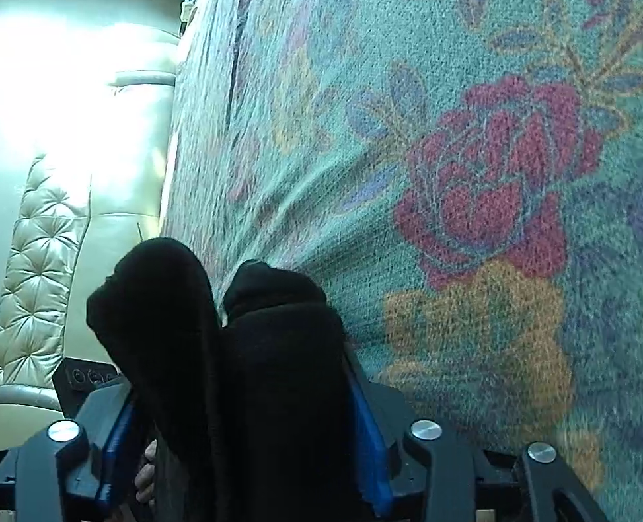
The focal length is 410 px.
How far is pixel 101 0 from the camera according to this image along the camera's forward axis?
181.4cm

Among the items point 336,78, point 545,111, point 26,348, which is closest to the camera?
point 545,111

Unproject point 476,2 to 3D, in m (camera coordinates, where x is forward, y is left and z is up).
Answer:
(0.090, -0.046, 0.069)

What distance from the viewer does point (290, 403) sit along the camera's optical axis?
0.095 m

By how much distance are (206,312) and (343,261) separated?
0.241 feet

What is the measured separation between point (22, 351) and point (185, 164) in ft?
2.842

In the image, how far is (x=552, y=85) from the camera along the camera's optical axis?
0.072m

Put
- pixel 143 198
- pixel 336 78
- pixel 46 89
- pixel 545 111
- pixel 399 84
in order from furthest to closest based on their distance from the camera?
pixel 46 89 > pixel 143 198 > pixel 336 78 > pixel 399 84 > pixel 545 111

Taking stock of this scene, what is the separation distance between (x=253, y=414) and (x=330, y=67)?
0.156m

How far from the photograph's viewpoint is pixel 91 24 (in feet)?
5.695

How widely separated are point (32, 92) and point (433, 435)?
2.185m

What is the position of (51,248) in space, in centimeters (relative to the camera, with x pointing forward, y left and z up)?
(118.7, 92.6, 3.9)

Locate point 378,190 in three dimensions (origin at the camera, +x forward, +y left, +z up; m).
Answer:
(0.135, -0.019, 0.023)

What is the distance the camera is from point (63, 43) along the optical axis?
1.638 metres

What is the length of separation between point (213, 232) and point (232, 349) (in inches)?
13.85

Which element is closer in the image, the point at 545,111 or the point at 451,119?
the point at 545,111

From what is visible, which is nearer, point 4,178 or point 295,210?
point 295,210

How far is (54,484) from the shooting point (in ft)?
0.169

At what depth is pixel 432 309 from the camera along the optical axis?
10.6 centimetres

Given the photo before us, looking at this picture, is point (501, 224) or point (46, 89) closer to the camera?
point (501, 224)

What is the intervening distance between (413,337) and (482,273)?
0.031 m

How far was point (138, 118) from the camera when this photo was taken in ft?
4.551

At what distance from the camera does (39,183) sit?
1262mm
